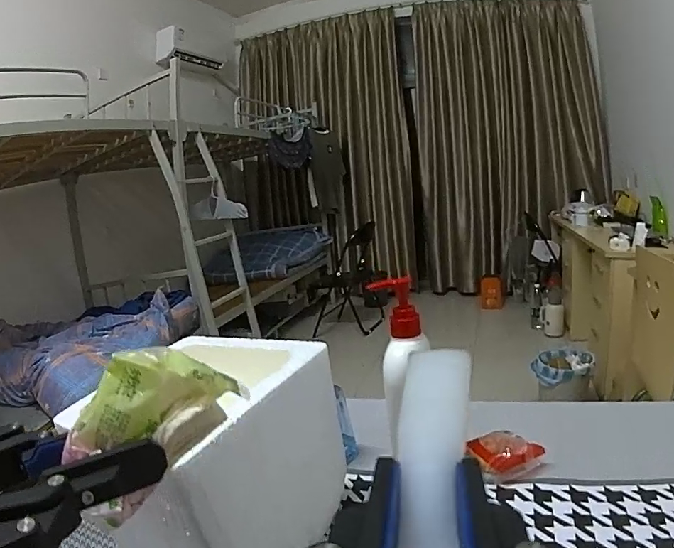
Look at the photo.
The actual distance between the spot at pixel <212, 30> and the spot at pixel <632, 396> is close to 4.40 m.
Along the camera's viewing axis, the spot at pixel <302, 91> is 3.88 m out.
Measured point to point, the spot at pixel <631, 119> and the spot at pixel <315, 288> are 2.75 m apart.
